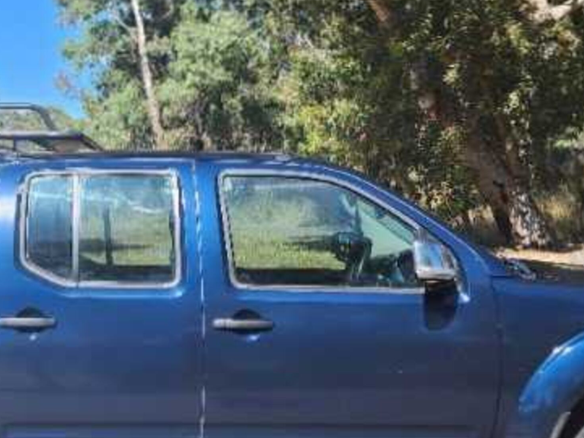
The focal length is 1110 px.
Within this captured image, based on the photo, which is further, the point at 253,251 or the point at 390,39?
the point at 390,39

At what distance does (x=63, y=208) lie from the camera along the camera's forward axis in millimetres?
4615

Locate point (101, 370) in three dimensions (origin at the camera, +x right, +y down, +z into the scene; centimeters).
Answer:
(-76, 60, 436)

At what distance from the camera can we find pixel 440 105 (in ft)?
52.5

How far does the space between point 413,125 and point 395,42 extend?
2.25m

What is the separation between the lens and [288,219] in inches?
191

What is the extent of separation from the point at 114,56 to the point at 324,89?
18303 millimetres

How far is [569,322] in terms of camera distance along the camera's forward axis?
4567 mm

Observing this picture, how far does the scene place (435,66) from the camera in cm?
1556

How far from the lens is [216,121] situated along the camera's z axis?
106 ft

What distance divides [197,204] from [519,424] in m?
1.58

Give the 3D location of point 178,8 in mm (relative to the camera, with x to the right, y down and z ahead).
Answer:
(-3524, -6492, 34167)

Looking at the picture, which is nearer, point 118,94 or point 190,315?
point 190,315

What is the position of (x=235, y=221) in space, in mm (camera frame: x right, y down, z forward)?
(-241, 9, 4707)

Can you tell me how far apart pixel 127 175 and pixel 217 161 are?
0.40 m

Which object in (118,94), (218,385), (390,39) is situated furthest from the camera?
(118,94)

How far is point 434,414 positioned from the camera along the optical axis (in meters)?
4.49

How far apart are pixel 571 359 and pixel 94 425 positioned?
1922mm

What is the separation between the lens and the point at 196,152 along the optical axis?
496 centimetres

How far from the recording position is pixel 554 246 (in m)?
16.3

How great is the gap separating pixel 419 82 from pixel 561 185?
6.67 m

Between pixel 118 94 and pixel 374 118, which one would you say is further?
pixel 118 94

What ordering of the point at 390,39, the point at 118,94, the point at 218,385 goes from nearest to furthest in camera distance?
the point at 218,385 → the point at 390,39 → the point at 118,94
